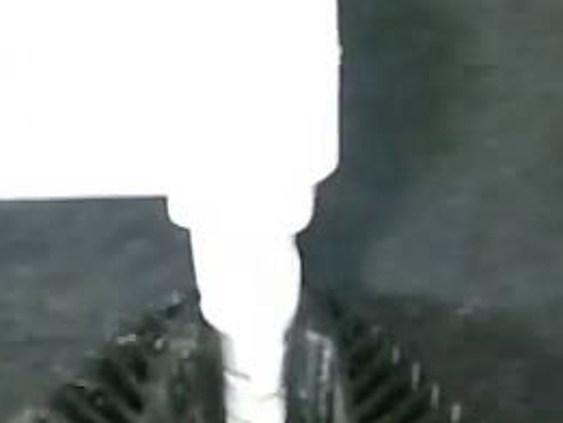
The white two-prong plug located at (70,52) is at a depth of 0.10 meters.
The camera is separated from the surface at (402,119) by 0.12 meters.
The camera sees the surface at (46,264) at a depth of 0.13 meters.
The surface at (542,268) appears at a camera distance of 0.12 meters.
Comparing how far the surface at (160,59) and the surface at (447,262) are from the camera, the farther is the surface at (447,262).
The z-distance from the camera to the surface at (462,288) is 0.13 meters.
